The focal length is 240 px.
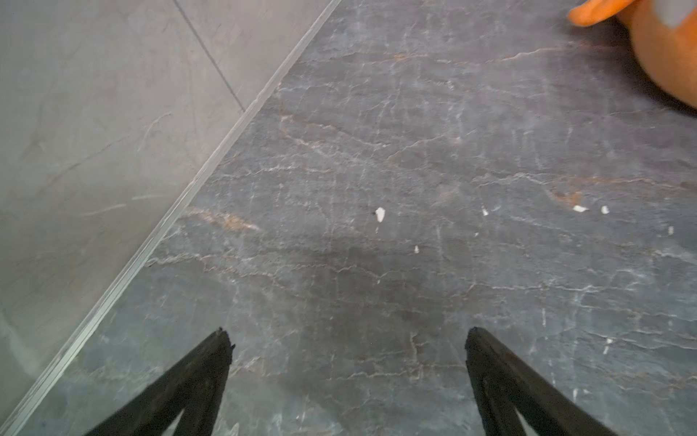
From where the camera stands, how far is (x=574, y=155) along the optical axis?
175 mm

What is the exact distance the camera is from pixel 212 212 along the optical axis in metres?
0.197

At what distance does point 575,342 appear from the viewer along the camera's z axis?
0.435ft

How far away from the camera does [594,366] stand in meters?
0.128

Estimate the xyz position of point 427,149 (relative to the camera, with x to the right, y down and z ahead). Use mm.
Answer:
(63, -45, 194)

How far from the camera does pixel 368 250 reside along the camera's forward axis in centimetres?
16.8

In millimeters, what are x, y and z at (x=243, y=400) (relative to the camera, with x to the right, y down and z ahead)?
(-60, 103, 141)

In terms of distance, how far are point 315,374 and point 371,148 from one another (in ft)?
0.505

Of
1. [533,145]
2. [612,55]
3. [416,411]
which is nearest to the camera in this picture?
[416,411]

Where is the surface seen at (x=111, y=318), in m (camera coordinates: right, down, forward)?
(-0.168, 0.073, 0.173)

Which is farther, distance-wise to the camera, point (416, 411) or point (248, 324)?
point (248, 324)

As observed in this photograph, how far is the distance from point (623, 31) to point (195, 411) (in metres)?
0.382

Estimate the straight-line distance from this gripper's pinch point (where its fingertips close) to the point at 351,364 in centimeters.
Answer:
5.8

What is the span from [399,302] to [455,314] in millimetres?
33

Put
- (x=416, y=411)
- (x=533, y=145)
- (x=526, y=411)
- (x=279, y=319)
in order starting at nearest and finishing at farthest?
(x=526, y=411)
(x=416, y=411)
(x=279, y=319)
(x=533, y=145)

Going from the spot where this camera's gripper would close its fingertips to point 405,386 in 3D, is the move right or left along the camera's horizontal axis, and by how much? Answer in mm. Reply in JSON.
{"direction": "right", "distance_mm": 32}

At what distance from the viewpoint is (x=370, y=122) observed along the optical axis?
0.697ft

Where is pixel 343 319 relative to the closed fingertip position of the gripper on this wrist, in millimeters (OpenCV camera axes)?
(-3, 14, 57)

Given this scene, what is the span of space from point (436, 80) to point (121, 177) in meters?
0.291

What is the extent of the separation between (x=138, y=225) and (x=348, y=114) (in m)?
0.219

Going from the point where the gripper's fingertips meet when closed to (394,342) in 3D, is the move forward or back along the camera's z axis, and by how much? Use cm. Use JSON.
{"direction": "forward", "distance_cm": 4.9}

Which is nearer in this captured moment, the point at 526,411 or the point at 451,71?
the point at 526,411

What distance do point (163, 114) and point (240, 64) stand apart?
9.9 cm

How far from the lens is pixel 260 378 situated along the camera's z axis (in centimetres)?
14.5

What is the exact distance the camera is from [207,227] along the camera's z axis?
19.3 cm

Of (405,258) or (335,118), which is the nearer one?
(405,258)

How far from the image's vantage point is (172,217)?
202 millimetres
